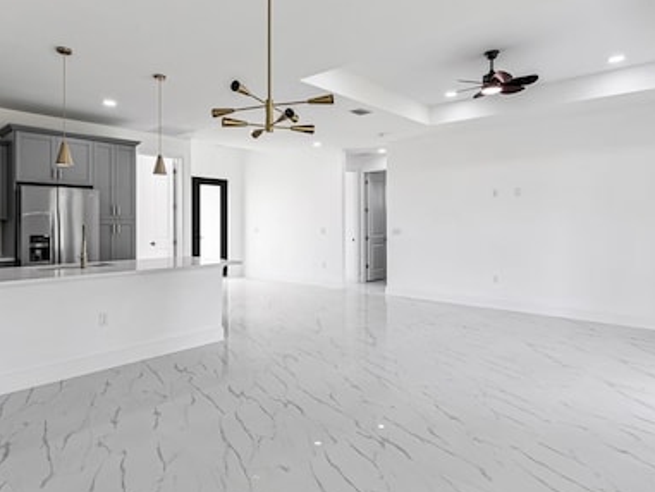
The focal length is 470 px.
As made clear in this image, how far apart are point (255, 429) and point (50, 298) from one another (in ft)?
6.78

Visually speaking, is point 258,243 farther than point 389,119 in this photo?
Yes

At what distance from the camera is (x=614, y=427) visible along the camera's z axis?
10.4 ft

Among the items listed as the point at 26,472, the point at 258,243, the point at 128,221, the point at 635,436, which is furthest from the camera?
the point at 258,243

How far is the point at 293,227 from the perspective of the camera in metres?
10.1

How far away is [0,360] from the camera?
337cm

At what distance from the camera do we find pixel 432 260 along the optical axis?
786 centimetres

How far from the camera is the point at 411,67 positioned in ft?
16.7

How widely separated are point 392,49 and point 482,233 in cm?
378

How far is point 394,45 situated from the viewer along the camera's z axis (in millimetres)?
3893

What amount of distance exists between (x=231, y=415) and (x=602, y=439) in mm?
2249

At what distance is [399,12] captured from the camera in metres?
3.28

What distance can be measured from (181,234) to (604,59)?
20.5ft

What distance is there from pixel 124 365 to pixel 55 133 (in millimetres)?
3199

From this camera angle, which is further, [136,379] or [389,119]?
[389,119]

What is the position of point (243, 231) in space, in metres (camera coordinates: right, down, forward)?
(-2.02, -0.37, 10.91)

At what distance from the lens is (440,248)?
7.76 metres

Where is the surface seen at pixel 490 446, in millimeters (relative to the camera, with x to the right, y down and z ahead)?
(915, 1135, 2852)

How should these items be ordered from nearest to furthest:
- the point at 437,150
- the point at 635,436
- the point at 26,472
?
the point at 26,472
the point at 635,436
the point at 437,150

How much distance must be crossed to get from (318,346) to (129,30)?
3367 millimetres

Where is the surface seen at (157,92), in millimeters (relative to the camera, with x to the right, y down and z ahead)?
(-1905, -1717, 4998)

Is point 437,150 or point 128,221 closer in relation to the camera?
point 128,221

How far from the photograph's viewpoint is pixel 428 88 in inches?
233
